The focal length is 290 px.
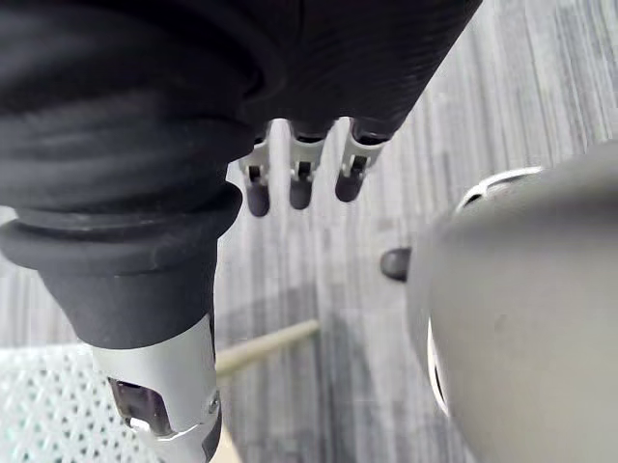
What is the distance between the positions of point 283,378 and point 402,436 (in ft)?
0.809

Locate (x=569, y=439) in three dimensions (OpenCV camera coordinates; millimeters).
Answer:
(95, 69, 101)

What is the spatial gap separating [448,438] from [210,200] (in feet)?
2.012

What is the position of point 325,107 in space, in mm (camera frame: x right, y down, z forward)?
(8, -42, 91)

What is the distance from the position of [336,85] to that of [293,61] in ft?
0.064

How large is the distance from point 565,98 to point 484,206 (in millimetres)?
517

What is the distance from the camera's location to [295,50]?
2.37 inches

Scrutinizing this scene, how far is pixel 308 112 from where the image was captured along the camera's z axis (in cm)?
9.3

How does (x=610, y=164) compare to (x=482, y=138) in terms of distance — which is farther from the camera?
(x=482, y=138)

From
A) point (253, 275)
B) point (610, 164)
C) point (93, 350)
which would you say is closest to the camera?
point (93, 350)

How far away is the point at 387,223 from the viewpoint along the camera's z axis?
579mm

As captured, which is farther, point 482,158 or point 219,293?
point 219,293

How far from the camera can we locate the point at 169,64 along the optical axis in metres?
0.041

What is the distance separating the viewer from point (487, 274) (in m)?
0.145

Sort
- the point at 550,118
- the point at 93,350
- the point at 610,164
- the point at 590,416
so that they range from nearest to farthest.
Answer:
the point at 93,350
the point at 590,416
the point at 610,164
the point at 550,118

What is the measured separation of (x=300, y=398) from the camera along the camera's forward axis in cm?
60.2

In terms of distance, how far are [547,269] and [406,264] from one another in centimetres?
43.6

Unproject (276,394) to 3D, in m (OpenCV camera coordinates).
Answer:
(-0.052, 0.321, 0.623)

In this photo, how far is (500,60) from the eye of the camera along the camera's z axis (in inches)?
21.42

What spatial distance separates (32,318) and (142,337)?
117.4 centimetres

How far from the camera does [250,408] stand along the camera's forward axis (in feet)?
2.110

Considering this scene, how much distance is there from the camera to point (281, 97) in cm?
8.0

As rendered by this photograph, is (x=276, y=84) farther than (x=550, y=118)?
No
